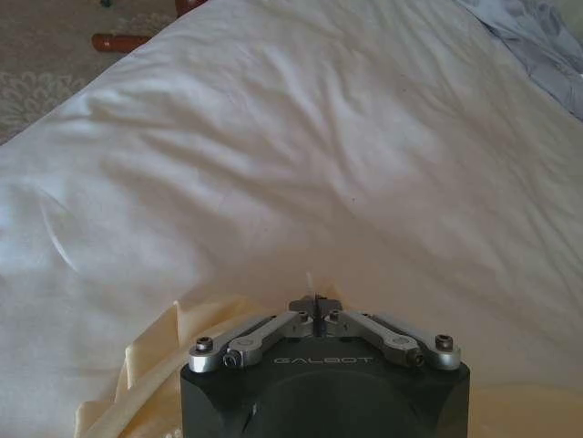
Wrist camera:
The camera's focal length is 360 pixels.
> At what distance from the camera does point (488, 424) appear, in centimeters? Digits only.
25
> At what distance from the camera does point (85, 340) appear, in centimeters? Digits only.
19
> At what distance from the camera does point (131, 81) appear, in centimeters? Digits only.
32
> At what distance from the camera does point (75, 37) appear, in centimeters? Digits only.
120
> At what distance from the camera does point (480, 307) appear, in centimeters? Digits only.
33
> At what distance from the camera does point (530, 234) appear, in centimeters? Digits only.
42
